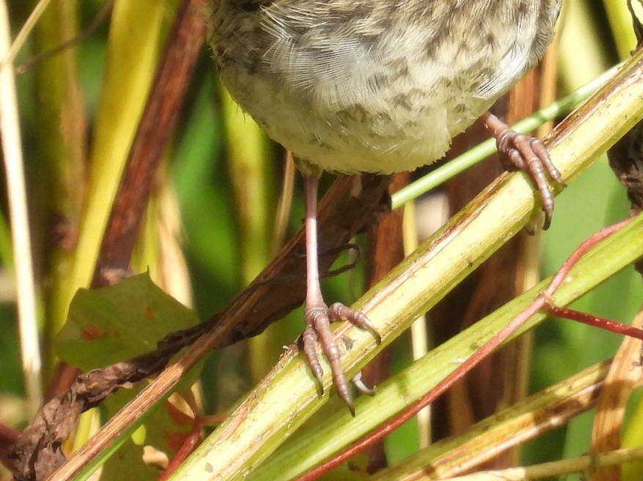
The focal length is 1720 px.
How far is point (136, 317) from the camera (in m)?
0.309
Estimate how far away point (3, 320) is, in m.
0.460
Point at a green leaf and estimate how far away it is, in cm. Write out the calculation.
Position in the image: (119, 322)
Endpoints: (56, 345), (180, 303)
Apparent size = sqrt((180 - 56)^2 + (345 - 303)^2) = 131 px
Actual size: about 2.4 cm
Depth = focal length * actual size / apparent size = 1720 * 2.4 / 131 = 31.5 cm
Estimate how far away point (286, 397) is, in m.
0.265
